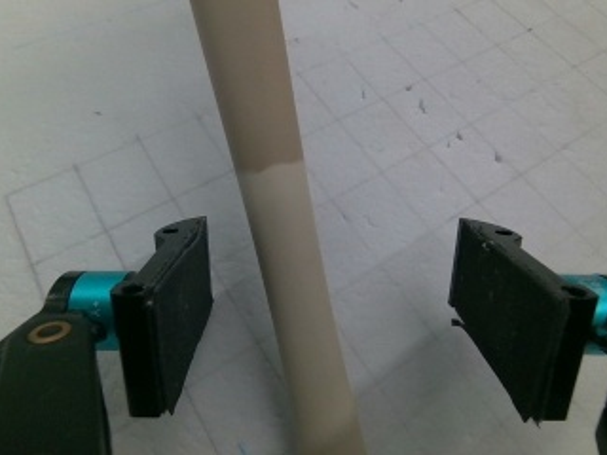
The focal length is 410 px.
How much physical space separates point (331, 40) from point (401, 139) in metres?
0.050

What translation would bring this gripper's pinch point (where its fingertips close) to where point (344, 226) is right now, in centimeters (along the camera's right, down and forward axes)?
(0.5, -0.8, 0.6)

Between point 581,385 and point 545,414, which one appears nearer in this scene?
point 545,414

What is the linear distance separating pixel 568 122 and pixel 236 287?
0.430 feet

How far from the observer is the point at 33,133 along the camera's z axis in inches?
4.85

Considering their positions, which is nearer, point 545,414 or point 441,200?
point 545,414

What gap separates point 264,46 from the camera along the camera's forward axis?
0.085m

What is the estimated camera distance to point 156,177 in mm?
121

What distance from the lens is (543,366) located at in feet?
0.221

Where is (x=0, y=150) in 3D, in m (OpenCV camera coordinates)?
(-0.090, -0.023, 0.119)

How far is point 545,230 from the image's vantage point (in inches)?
4.99

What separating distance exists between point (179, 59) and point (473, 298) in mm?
122

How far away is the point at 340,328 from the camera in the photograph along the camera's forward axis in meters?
0.106

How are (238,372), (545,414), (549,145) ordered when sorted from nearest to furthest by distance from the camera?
(545,414) < (238,372) < (549,145)

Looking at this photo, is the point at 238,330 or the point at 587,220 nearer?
the point at 238,330

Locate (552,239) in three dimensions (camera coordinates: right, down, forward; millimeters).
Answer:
(75, 4, 125)

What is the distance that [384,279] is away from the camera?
0.372 ft

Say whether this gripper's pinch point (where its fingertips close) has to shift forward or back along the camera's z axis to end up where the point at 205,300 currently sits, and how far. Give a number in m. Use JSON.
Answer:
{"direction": "back", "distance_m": 0.027}

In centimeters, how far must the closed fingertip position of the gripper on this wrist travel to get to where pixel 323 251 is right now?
0.2

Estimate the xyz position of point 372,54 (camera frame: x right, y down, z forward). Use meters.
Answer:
(0.026, -0.065, 0.155)

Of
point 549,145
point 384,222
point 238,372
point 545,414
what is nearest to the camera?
point 545,414

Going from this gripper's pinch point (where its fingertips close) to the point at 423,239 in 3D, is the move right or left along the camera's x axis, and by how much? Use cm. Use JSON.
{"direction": "right", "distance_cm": 2.8}

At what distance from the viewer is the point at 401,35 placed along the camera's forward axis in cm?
16.2

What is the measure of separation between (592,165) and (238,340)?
13.0 cm

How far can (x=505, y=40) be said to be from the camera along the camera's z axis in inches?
6.56

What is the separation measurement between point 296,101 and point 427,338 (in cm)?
8.6

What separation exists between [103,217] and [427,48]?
131 millimetres
